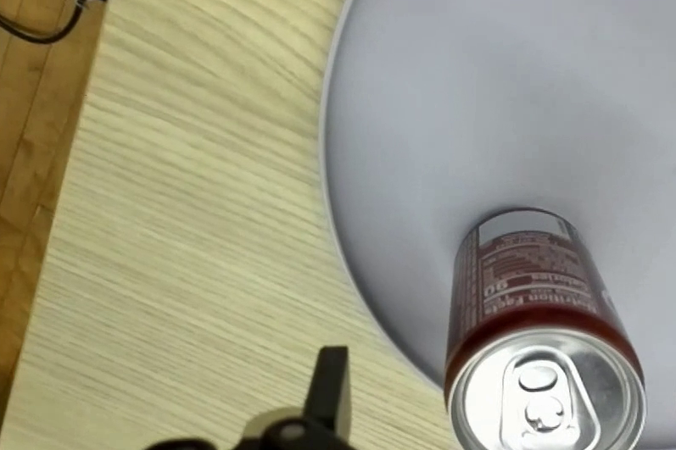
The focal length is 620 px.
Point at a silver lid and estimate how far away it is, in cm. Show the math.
Position in the image: (547, 404)
Opposite edges: (449, 406), (645, 406)
Size in the image = 645 - 449 = 196 px
Actual size ~ 5.4 cm
Depth = focal length * actual size / size in the image = 620 * 5.4 / 196 = 17.1 cm
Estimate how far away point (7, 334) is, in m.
1.192
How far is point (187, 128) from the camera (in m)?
0.257
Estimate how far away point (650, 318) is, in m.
0.270
